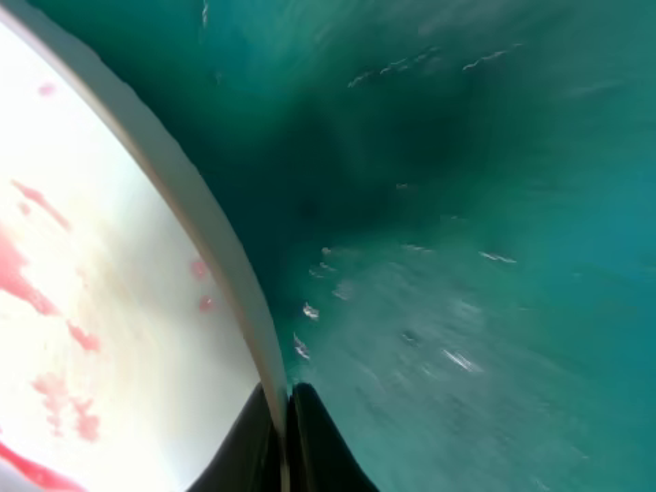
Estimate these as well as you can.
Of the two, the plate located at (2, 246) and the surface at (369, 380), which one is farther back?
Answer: The surface at (369, 380) is further away.
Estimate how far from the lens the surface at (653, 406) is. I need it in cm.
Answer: Depth: 12.9 centimeters.
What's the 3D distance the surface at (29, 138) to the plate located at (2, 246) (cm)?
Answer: It's about 2.9 centimeters.
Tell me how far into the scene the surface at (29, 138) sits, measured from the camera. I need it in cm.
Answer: Estimated at 8.6 centimeters.
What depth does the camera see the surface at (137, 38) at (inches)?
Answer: The depth is 4.5 inches.
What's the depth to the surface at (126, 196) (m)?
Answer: The depth is 0.086 meters.
